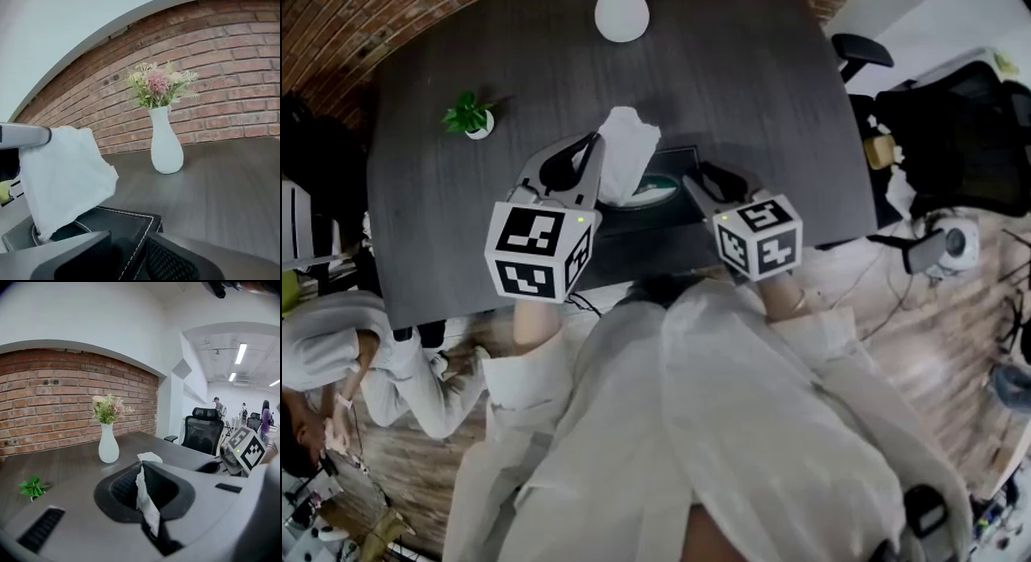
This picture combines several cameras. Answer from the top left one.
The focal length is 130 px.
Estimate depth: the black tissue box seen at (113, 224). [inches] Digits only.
4.8
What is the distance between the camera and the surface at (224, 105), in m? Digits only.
0.574
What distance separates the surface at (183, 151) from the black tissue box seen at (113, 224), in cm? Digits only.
52.7
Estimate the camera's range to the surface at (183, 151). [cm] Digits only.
59.5
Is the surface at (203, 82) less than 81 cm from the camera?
yes
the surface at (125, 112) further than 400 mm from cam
yes
